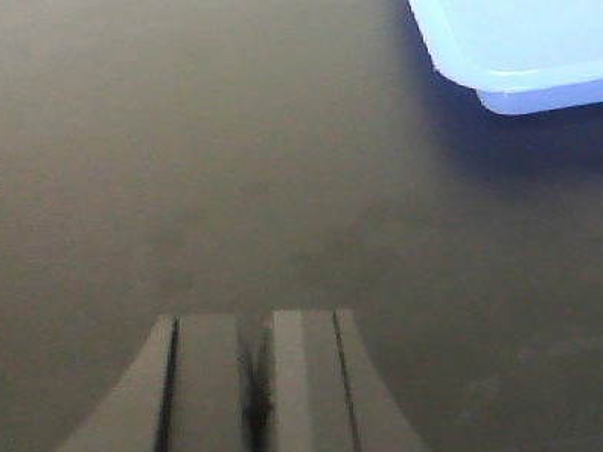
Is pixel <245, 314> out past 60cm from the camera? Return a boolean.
false
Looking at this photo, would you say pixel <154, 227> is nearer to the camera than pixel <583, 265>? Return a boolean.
false
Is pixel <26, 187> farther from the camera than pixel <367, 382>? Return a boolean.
true
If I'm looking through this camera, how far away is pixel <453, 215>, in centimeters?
32.0cm from the camera.
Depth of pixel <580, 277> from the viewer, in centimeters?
Approximately 28.6cm.
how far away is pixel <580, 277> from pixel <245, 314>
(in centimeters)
Close to 12.6cm.
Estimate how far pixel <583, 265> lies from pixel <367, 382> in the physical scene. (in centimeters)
21.6cm
